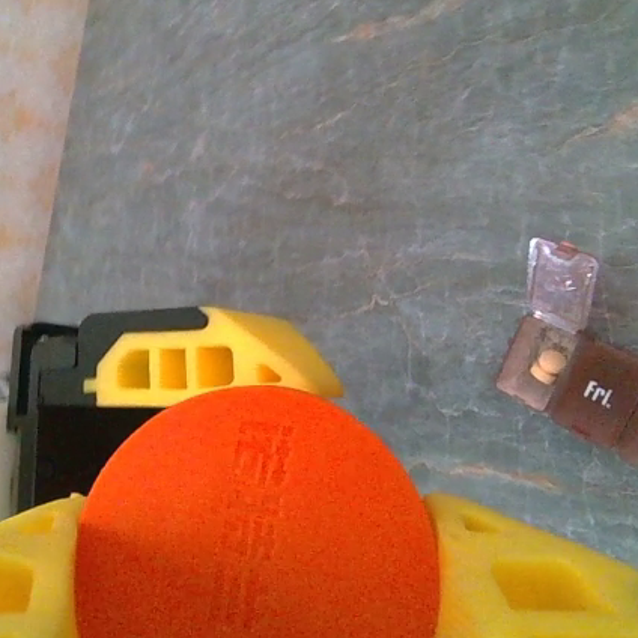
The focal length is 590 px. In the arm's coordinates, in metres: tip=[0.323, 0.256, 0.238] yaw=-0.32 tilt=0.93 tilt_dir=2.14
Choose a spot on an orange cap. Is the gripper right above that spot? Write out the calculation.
Orange cap: at (258, 530)
Where the gripper would land: (270, 529)
Offset right in the image: about 0.015 m (measured in the arm's xy plane; from this camera angle, the point appears left of the landing spot)
Offset up in the image: about 0.006 m
Image right, in the arm's axes = (cos(yaw), sin(yaw)) = (cos(-0.32), sin(-0.32)) = (0.949, -0.315)
Image up, in the arm's axes = (-sin(yaw), cos(yaw)) = (0.315, 0.949)
Move = offset right * image right + offset up * image up = 0.015 * (0.949, -0.315) + 0.006 * (0.315, 0.949) = (0.016, 0.001) m
Target = tip + move = (0.323, 0.256) + (0.016, 0.001) = (0.339, 0.257) m
Length of the move = sqrt(0.016^2 + 0.001^2) = 0.016 m
Lined up (within 0.02 m)? 0.016 < 0.02, so yes
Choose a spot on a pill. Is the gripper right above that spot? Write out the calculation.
Pill: at (548, 363)
Where the gripper would land: (270, 529)
Offset right in the image: about -0.032 m (measured in the arm's xy plane; from this camera angle, the point appears right of the landing spot)
Offset up in the image: about 0.022 m
Image right, in the arm's axes = (cos(yaw), sin(yaw)) = (cos(-0.32), sin(-0.32)) = (0.949, -0.315)
Image up, in the arm's axes = (-sin(yaw), cos(yaw)) = (0.315, 0.949)
Move = offset right * image right + offset up * image up = -0.032 * (0.949, -0.315) + 0.022 * (0.315, 0.949) = (-0.023, 0.031) m
Target = tip + move = (0.323, 0.256) + (-0.023, 0.031) = (0.300, 0.287) m
Length of the move = sqrt((-0.023)^2 + 0.031^2) = 0.039 m
Lined up (within 0.02 m)? 0.039 >= 0.02, so no
